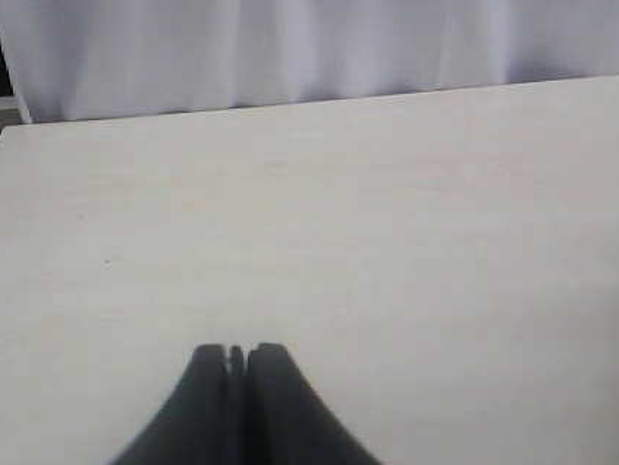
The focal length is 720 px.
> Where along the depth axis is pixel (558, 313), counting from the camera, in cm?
38.9 cm
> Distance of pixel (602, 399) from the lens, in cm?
33.9 cm
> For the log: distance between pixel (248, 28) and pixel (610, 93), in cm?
30.4 cm
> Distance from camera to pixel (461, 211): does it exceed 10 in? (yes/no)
yes
